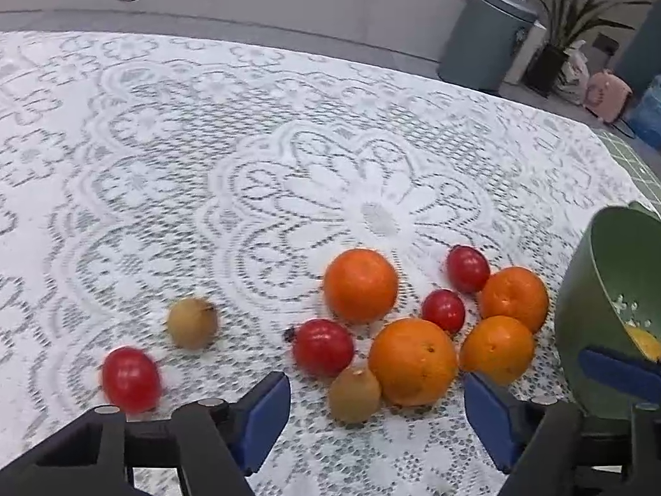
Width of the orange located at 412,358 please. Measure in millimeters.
approx. 44 millimeters
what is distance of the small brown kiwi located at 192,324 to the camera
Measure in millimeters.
approx. 224 millimeters
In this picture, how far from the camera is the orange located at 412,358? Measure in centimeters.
approx. 23.9 centimeters
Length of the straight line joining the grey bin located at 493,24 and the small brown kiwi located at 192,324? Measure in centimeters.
approx. 161.4 centimeters
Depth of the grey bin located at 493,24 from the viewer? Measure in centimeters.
approx. 148.0 centimeters
